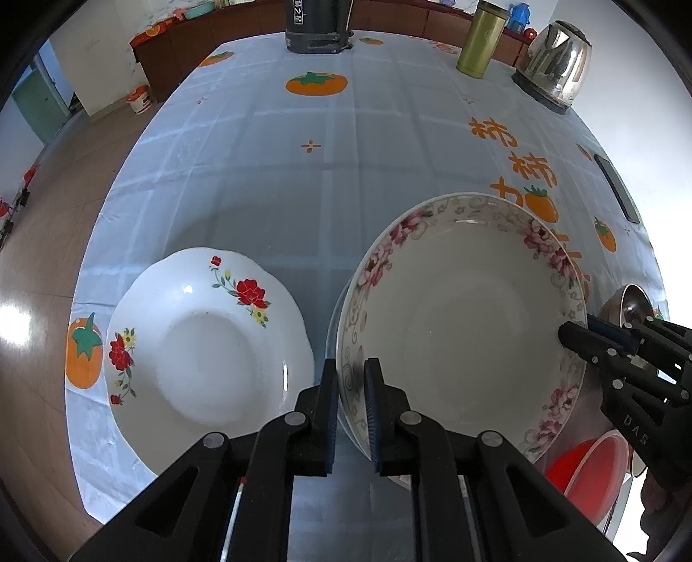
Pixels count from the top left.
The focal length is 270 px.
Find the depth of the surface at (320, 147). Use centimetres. 24.4 cm
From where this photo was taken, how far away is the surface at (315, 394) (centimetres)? 9.3 cm
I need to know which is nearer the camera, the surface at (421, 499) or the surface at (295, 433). the surface at (421, 499)
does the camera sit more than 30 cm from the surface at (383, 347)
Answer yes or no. no
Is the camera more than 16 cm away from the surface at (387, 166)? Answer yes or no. yes
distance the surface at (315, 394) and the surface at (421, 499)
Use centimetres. 5.6 cm
